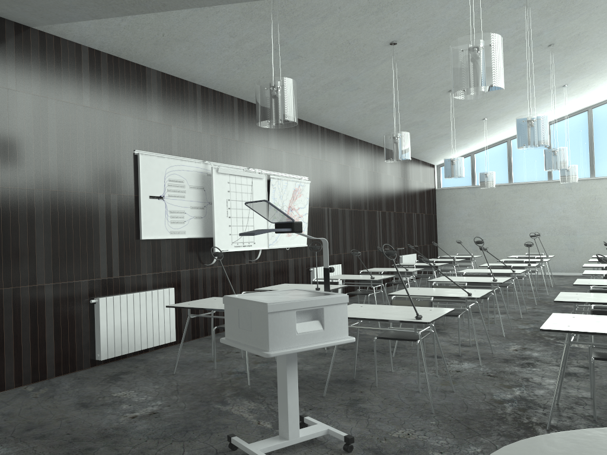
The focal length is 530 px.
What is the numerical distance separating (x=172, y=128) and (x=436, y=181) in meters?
11.0

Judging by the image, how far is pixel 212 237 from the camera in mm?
6888

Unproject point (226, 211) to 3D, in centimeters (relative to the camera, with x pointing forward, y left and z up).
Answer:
(681, 99, 21)

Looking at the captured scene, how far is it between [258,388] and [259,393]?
0.49 ft

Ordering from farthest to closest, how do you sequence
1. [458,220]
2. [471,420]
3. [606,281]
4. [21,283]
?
[458,220] → [606,281] → [21,283] → [471,420]

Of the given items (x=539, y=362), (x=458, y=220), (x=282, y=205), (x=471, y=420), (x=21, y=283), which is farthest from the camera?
(x=458, y=220)

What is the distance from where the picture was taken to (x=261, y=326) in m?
2.83

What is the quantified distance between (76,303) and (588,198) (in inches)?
510

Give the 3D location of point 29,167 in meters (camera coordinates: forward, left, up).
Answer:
(4.76, 2.48, 0.54)

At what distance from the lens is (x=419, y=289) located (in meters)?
5.68

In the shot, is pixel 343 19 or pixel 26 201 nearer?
pixel 26 201

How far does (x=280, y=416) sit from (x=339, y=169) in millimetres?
7471

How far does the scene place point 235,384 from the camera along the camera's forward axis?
4573 mm

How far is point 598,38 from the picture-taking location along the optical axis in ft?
30.1

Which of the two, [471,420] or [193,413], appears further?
[193,413]

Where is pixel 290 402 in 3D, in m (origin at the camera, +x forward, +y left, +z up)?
(3.09, 0.08, -1.03)

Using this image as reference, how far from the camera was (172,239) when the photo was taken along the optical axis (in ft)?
20.6

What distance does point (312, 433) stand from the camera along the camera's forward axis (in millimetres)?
3186

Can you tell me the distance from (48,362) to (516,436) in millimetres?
4024

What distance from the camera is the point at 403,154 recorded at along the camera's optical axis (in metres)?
6.94

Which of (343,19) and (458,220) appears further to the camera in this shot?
(458,220)

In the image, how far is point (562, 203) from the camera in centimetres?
1399

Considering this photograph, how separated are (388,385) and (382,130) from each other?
738 cm
